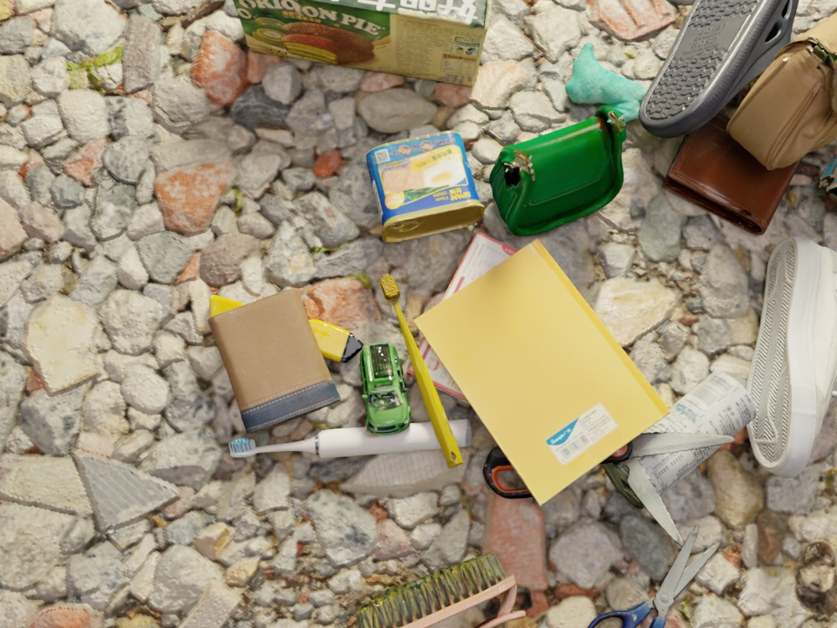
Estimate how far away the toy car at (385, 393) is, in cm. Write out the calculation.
Opposite edges: (378, 342), (390, 433)
True size ≈ 8.5 cm
Apparent size = √((390 − 378)² + (433 − 342)²) = 92 px
Focal length ≈ 800 px
Distance = focal length × true size ÷ apparent size = 800 × 8.5 ÷ 92 = 73.9 cm
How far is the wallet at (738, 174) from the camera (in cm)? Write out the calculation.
Opposite edges: (680, 144), (782, 198)
True size ≈ 12.1 cm
Apparent size = √((782 − 680)² + (198 − 144)²) = 115 px
Distance = focal length × true size ÷ apparent size = 800 × 12.1 ÷ 115 = 84.2 cm
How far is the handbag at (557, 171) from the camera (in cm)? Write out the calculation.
Opposite edges: (492, 195), (625, 138)
True size ≈ 13.9 cm
Apparent size = √((625 − 492)² + (195 − 138)²) = 145 px
Distance = focal length × true size ÷ apparent size = 800 × 13.9 ÷ 145 = 76.7 cm
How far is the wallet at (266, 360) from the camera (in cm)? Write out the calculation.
Opposite edges: (255, 301), (294, 417)
True size ≈ 11.3 cm
Apparent size = √((294 − 255)² + (417 − 301)²) = 122 px
Distance = focal length × true size ÷ apparent size = 800 × 11.3 ÷ 122 = 74.1 cm
